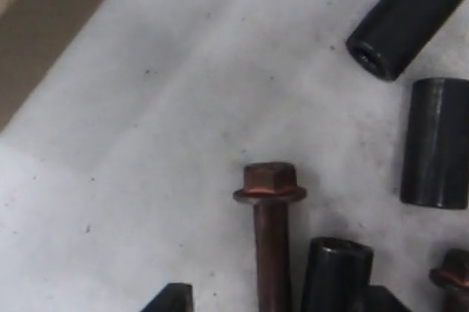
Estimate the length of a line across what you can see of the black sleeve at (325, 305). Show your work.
Physical size ≈ 1.6 cm
Edge pixels: (301, 302), (360, 310)
Size in pixels = √((360 - 301)² + (310 - 302)²) = 60 px
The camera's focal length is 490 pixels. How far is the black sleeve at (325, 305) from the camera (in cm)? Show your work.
Distance = focal length × physical size / size in pixels = 490 × 1.6 / 60 = 13.1 cm
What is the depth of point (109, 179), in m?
0.145
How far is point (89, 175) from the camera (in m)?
0.145
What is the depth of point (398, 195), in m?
0.145
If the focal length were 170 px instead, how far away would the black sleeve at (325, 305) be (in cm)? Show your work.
Distance = focal length × physical size / size in pixels = 170 × 1.6 / 60 = 4.5 cm
